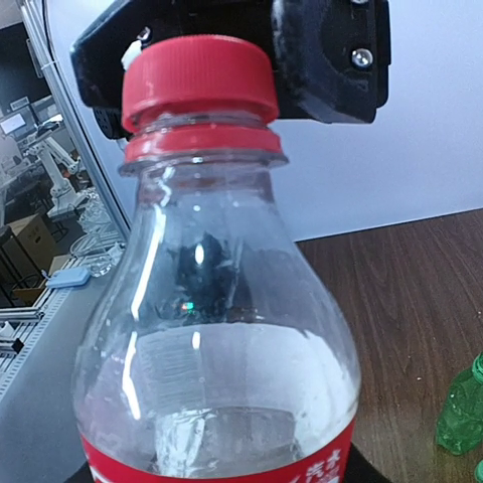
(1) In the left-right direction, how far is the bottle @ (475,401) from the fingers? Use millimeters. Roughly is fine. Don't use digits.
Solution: right two hundred twenty-one millimetres
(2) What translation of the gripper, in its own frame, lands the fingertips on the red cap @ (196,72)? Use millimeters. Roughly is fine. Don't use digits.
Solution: left six millimetres / up ninety-two millimetres / forward four millimetres
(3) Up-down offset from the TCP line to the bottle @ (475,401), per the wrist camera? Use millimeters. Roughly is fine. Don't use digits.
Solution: down one hundred thirty millimetres
